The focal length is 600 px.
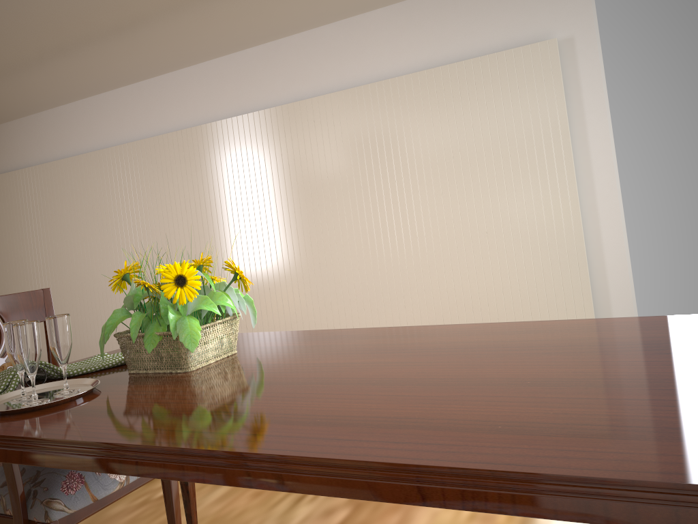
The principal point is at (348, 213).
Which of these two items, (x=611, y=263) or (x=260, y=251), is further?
(x=260, y=251)

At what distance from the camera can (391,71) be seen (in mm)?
4074

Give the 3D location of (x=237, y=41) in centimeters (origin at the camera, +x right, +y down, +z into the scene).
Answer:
(-82, -126, 441)

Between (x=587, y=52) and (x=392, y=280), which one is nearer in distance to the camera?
(x=587, y=52)

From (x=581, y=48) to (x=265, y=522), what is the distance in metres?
2.99

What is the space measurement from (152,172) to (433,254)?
2.50m

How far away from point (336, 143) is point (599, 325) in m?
3.20

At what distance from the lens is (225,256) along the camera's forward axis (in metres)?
4.68

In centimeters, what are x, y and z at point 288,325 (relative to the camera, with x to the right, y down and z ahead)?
(-44, 83, 444)

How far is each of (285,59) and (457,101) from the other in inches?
54.8

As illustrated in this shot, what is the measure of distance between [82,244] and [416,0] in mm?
3602

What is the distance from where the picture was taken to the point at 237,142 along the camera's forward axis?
4.59 meters

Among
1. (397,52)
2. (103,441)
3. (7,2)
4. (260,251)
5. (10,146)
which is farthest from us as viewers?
(10,146)

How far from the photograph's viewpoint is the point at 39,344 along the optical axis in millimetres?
1080

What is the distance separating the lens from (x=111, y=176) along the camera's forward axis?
17.1 feet

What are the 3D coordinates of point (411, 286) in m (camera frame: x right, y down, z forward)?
(0.41, 0.48, 3.99)

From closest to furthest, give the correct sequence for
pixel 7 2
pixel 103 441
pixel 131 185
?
1. pixel 103 441
2. pixel 7 2
3. pixel 131 185

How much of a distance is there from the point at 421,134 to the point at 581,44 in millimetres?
1077

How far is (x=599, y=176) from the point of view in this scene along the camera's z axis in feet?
11.5

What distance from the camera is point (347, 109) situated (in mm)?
4157

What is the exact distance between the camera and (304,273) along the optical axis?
436cm

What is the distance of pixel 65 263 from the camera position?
5519 millimetres
